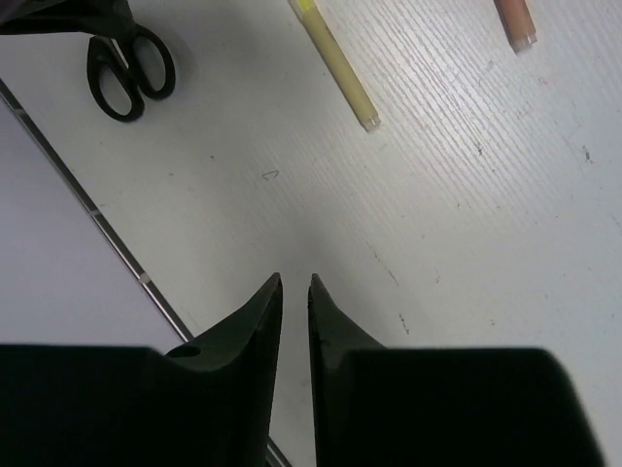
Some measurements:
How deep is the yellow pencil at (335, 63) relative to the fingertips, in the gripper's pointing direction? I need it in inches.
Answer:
Approximately 6.0 inches
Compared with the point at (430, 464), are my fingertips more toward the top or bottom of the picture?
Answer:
Top
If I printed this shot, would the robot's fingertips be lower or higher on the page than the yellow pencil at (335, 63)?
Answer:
Lower
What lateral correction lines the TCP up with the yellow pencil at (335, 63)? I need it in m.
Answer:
0.021 meters right
